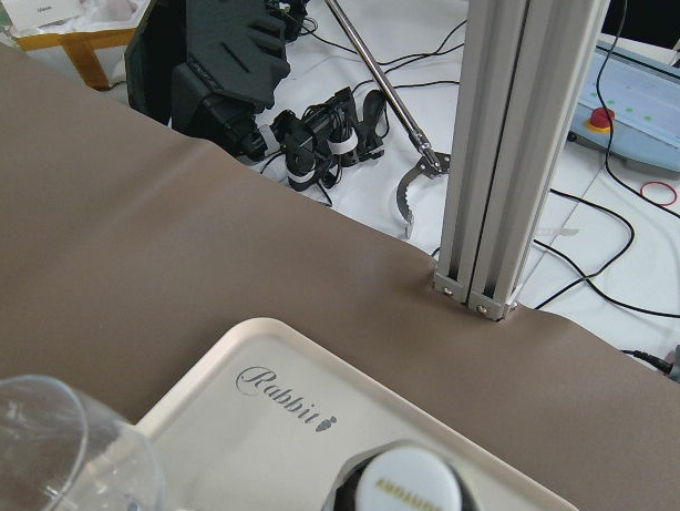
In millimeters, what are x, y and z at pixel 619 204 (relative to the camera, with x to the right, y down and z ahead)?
(357, -65, 652)

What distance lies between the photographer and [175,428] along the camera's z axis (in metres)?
0.390

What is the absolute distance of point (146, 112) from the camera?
2.357 feet

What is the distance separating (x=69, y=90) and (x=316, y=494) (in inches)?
26.02

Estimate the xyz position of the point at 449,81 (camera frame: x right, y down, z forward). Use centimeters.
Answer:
(18.4, -29.4, 86.5)

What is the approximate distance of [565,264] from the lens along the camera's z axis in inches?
23.60

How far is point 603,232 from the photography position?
2.054 feet

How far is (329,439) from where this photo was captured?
37.5cm

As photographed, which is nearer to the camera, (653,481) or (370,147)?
(653,481)

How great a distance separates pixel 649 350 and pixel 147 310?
1.621 ft

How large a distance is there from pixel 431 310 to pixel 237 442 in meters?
0.190

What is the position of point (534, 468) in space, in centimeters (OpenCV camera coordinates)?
(13.4, 14.7, 35.2)

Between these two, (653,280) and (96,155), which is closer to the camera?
(653,280)

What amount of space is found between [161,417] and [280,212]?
0.771ft

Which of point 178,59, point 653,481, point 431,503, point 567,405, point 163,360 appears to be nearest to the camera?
point 431,503

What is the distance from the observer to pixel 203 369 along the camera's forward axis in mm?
414

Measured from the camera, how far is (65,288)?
1.608 feet

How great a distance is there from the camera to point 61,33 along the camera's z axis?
831 mm

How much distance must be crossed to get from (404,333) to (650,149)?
0.470 metres

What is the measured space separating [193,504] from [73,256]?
29.1 centimetres

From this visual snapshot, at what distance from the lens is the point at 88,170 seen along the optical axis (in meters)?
0.606

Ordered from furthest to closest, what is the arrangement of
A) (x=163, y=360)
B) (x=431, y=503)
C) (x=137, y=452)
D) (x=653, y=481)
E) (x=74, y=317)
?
(x=74, y=317)
(x=163, y=360)
(x=653, y=481)
(x=137, y=452)
(x=431, y=503)

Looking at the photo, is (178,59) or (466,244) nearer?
(466,244)
